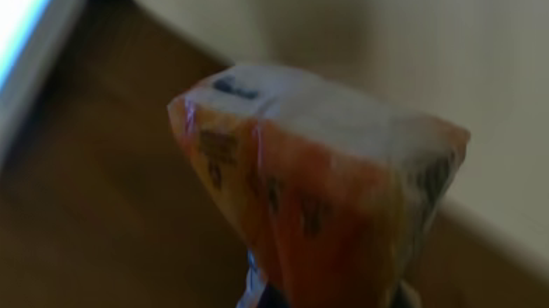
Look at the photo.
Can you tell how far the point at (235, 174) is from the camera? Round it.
8 cm.

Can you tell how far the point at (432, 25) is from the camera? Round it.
23 cm.

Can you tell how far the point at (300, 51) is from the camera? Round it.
29 cm.

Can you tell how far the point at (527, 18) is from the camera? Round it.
21 cm.

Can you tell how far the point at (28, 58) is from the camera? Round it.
22 cm.

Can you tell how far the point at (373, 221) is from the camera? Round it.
7 cm.

